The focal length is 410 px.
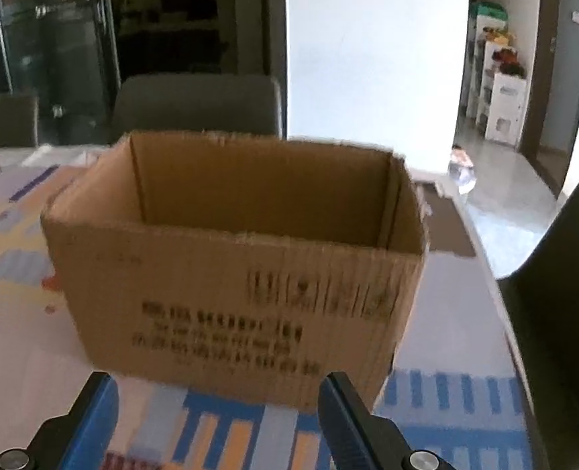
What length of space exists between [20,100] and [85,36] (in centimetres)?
89.1

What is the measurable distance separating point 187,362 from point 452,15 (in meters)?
1.333

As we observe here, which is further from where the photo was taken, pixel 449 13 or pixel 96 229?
pixel 449 13

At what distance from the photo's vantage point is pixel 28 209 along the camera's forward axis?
52.9cm

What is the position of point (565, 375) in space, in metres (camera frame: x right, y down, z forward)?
(0.486, 0.221, 0.566)

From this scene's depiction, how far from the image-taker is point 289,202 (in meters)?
0.353

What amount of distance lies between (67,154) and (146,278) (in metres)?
0.620

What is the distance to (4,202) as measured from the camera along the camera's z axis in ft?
1.799

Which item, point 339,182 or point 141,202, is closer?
point 339,182

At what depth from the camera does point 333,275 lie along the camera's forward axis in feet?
0.692

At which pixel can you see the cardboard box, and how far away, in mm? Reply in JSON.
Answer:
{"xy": [239, 276], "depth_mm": 220}

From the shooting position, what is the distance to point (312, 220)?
0.359 metres

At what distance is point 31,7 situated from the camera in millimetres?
1395

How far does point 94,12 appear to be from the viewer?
1.383m

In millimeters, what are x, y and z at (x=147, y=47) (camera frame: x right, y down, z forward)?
(-1143, -1633, 3141)

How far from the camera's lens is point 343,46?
1261 mm

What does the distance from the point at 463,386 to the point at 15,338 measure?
1.341 feet

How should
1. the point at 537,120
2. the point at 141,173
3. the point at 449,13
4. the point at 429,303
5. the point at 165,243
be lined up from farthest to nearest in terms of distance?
the point at 537,120, the point at 449,13, the point at 429,303, the point at 141,173, the point at 165,243
